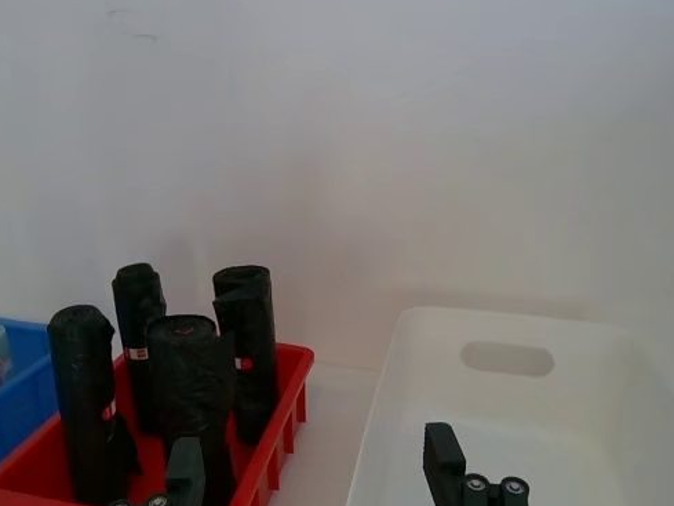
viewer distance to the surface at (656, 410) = 0.388 meters
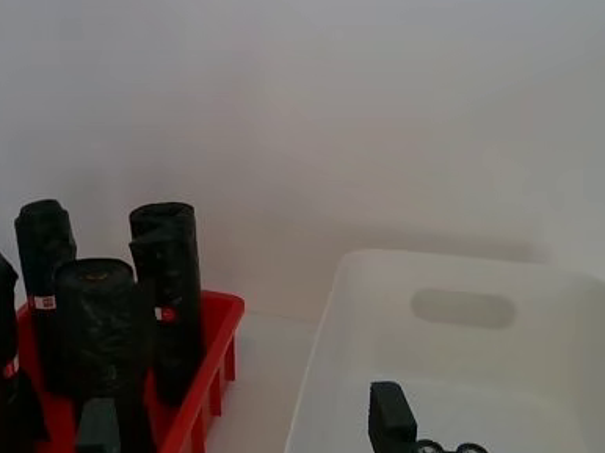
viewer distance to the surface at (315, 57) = 0.522 meters
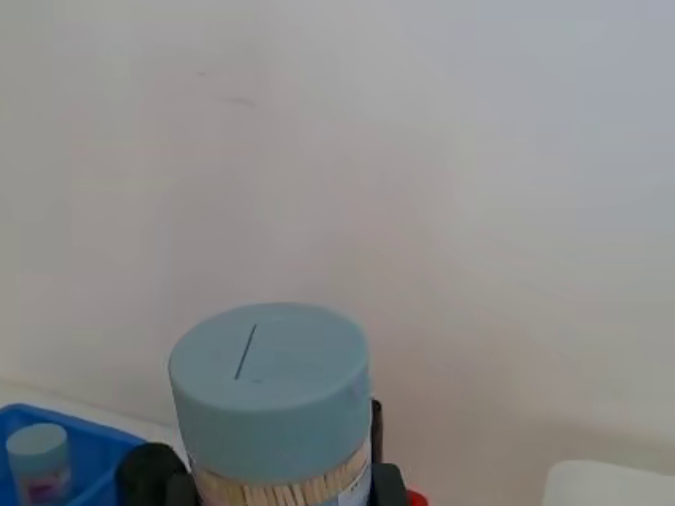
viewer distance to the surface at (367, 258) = 0.535 meters
